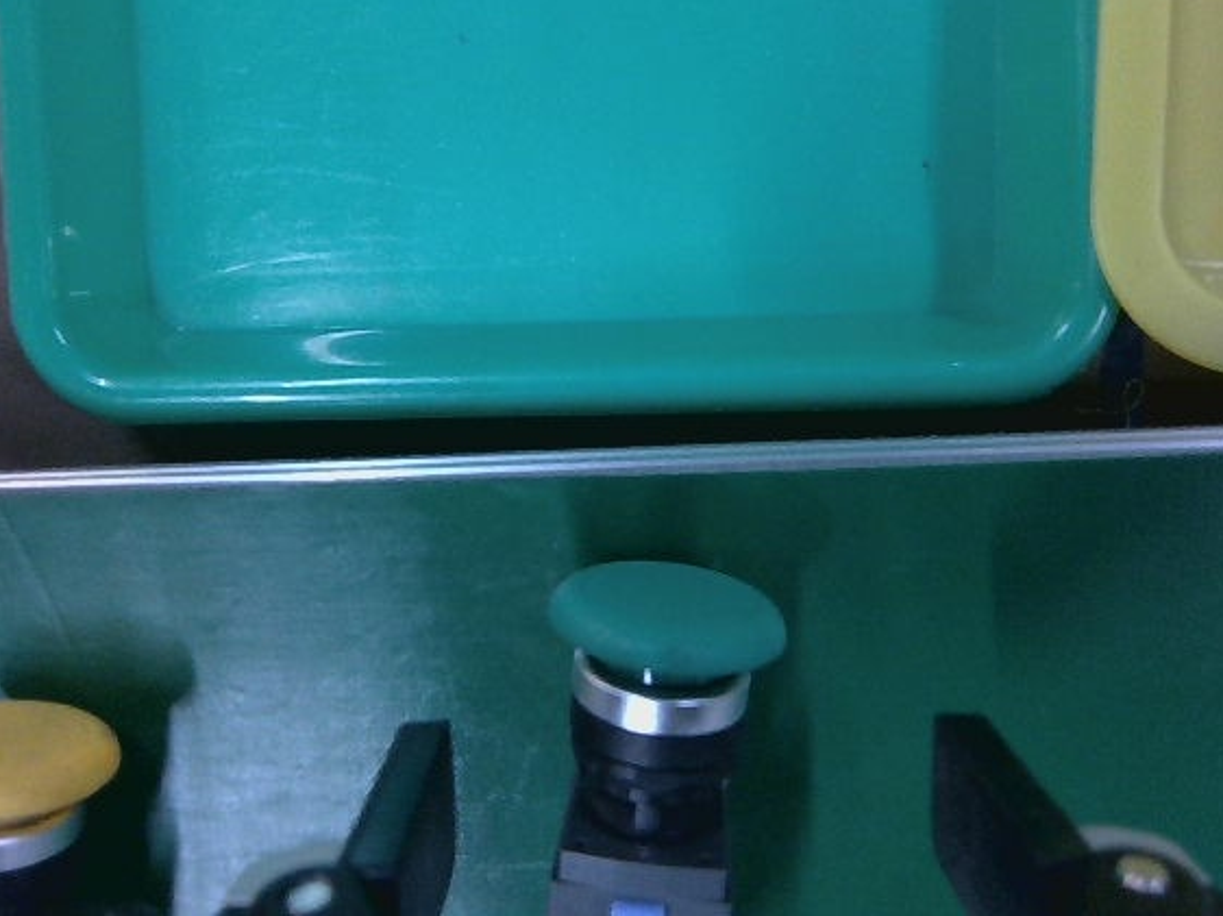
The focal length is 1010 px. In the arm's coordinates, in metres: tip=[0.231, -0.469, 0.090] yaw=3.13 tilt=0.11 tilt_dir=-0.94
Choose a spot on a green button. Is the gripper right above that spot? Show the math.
Green button: pixel (675, 623)
Going straight down, the gripper lands at: (688, 741)
Error right in the image ~ -0.001 m
Error up in the image ~ 0.017 m
Image right, in the arm's axes = (cos(yaw), sin(yaw)) = (cos(3.13), sin(3.13)) = (-1.000, 0.012)
Image up, in the arm's axes = (-sin(yaw), cos(yaw)) = (-0.012, -1.000)
Move = error right * image right + error up * image up = -0.001 * (-1.000, 0.012) + 0.017 * (-0.012, -1.000) = (0.001, -0.017) m
Target = tip + move = (0.231, -0.469) + (0.001, -0.017) = (0.232, -0.486) m
Distance to move = sqrt(0.001**2 + (-0.017)**2) = 0.017 m
Lined up (within 0.02 m)? 0.017 < 0.02, so yes
